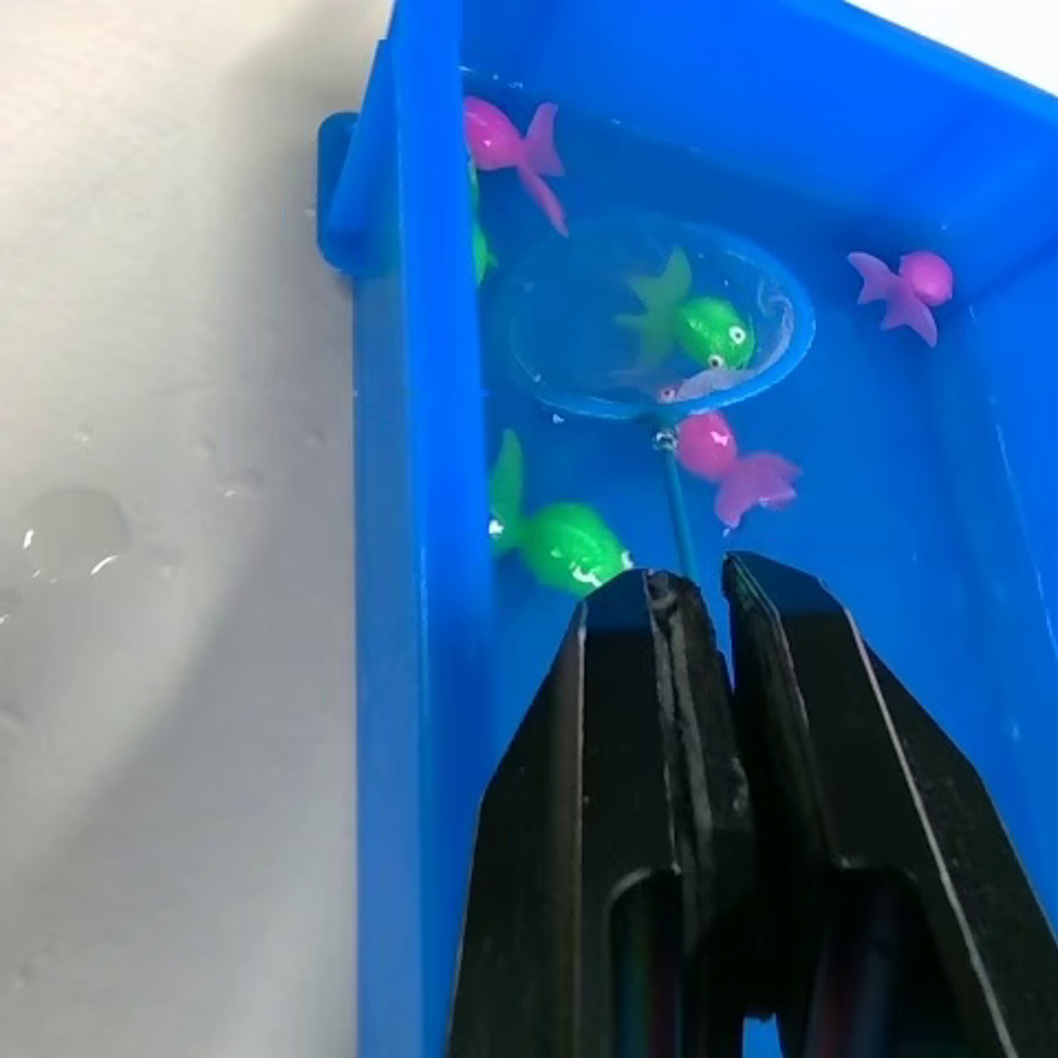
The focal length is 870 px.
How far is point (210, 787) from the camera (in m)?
0.15
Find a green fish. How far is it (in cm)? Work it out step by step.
Position in the image: (706, 331)
Edge pixels: (641, 279), (714, 367)
Span in the image = √((714 − 641)² + (367 − 279)²) = 114 px
True span ≈ 2.8 cm
Depth = focal length × true span / span in the image = 870 × 2.8 / 114 = 21.4 cm
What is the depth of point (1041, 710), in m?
0.23
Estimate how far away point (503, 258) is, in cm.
19.7
